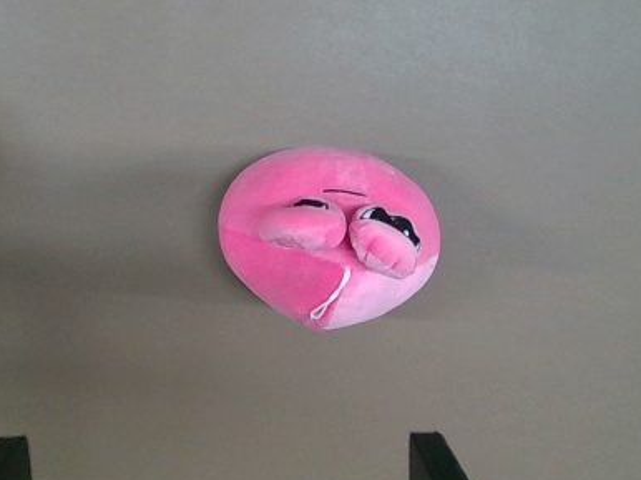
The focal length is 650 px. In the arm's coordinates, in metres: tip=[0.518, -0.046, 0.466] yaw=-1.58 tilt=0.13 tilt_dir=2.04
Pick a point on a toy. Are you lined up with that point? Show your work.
Toy: at (329, 236)
Spot straight below the gripper: (291, 227)
Offset right in the picture ≈ 0.026 m
Offset up in the picture ≈ -0.007 m
Picture right, in the arm's axes = (cos(yaw), sin(yaw)) = (cos(-1.58), sin(-1.58)) = (-0.009, -1.000)
Picture up, in the arm's axes = (-sin(yaw), cos(yaw)) = (1.000, -0.009)
Move = offset right × picture right + offset up × picture up = 0.026 × (-0.009, -1.000) + (-0.007) × (1.000, -0.009) = (-0.007, -0.026) m
Target = tip + move = (0.518, -0.046) + (-0.007, -0.026) = (0.511, -0.072) m
Distance to move = √((-0.007)² + (-0.026)²) = 0.027 m
Lined up (within 0.02 m)? 0.027 ≥ 0.02, so no
